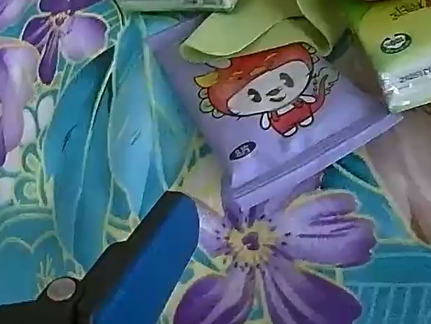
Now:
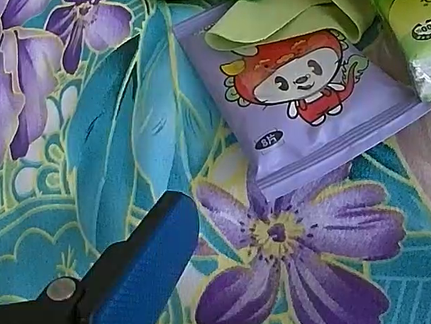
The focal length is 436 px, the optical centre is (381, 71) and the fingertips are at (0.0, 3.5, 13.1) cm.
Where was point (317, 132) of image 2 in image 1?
[290, 143]
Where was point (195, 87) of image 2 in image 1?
[170, 98]
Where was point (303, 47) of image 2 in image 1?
[275, 59]
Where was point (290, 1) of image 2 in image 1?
[262, 14]
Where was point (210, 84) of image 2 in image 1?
[185, 95]
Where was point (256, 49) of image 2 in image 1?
[230, 61]
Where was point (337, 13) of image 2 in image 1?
[307, 27]
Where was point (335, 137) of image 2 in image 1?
[307, 147]
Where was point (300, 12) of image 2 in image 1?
[272, 25]
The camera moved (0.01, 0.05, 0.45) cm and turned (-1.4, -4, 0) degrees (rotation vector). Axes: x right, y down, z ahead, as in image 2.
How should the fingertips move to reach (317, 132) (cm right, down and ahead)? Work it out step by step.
In image 1: (290, 143)
Lens distortion: small
Corrected for the turn = (290, 143) rotated by (1.4, 4, 0) degrees = (322, 131)
Shift in x = 322 − 317 = 5 px, too small to triangulate
Depth ≈ 13.6 cm
Right of the camera = (x − centre x) × depth ÷ focal length = (317 − 381) × 13.6 ÷ 436 = -2.0 cm
Down from the camera = (y − centre y) × depth ÷ focal length = (132 − 71) × 13.6 ÷ 436 = 1.9 cm
From the fingertips = (right, down, depth) − fingertips = (-2.0, 1.9, 13.6) − (0.0, 3.5, 13.1) = (-2.0, -1.6, 0.5) cm
Is that point where the fingertips would close? maybe
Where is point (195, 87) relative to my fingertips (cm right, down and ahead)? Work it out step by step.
In image 1: (170, 98)
Lens distortion: too large to triangulate
Depth ≈ 16.5 cm
Right of the camera ≈ -7.5 cm
Down from the camera ≈ 0.6 cm
From the fingertips = (right, down, depth) − fingertips = (-7.5, 0.6, 16.5) − (0.0, 3.5, 13.1) = (-7.5, -2.9, 3.4) cm
Is that point where the fingertips would close? no
